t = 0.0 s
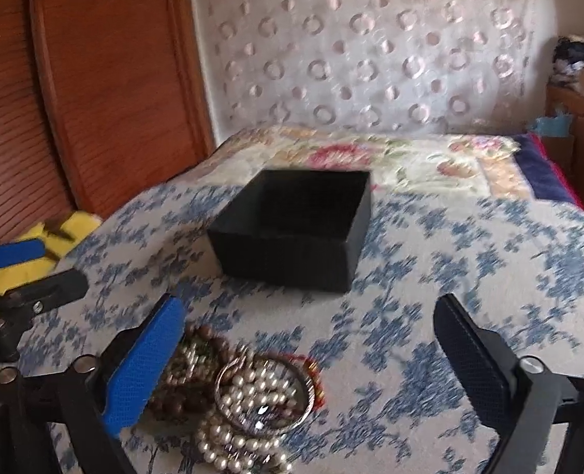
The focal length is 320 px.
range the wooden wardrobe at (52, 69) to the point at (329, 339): 1.023m
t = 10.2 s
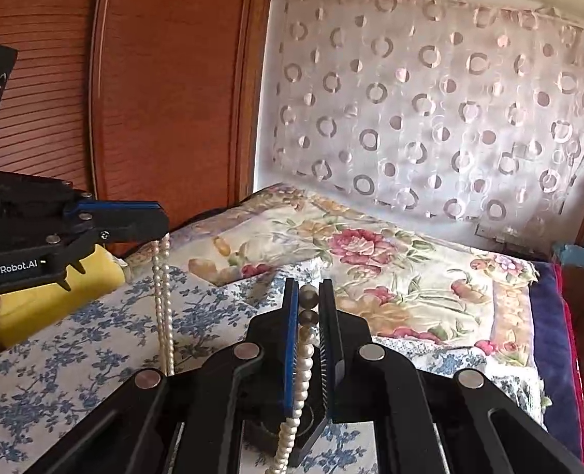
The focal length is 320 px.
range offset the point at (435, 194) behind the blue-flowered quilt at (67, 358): 1.622m
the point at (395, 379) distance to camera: 0.070m
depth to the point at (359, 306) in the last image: 0.920m
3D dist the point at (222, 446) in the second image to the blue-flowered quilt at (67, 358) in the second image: 0.433m
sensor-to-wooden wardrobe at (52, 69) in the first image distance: 0.646m
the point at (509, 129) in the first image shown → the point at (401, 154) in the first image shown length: 1.200m
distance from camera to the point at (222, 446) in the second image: 0.053m
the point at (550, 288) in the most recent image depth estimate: 0.975m
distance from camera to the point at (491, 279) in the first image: 0.241m
